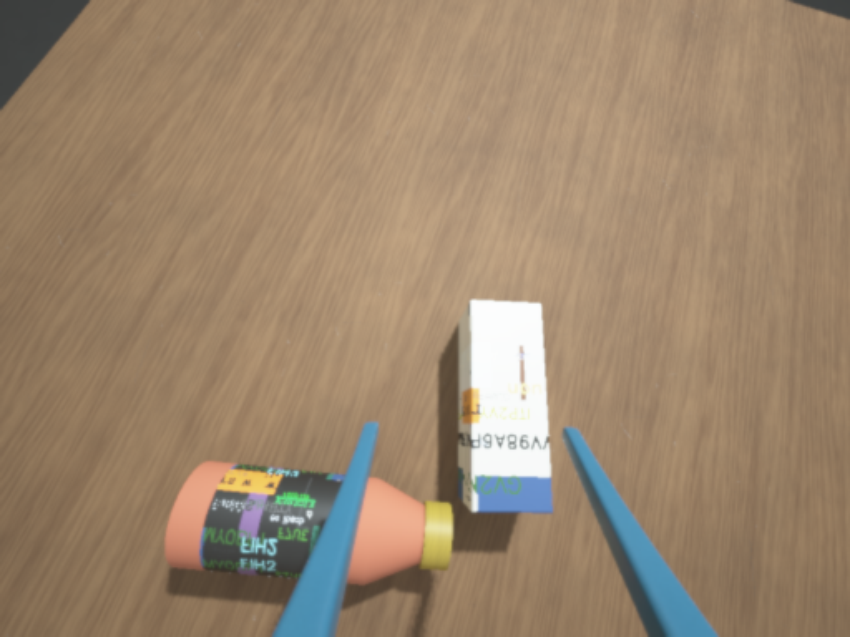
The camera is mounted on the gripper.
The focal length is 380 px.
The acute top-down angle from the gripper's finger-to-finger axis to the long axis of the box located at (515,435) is 90 degrees.
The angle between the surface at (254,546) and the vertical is 74 degrees.
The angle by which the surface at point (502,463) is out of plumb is 90 degrees.
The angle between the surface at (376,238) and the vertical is 90 degrees.
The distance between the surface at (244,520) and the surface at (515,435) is 13 cm.
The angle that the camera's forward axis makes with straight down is 16 degrees.
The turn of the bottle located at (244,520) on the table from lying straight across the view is 6 degrees.
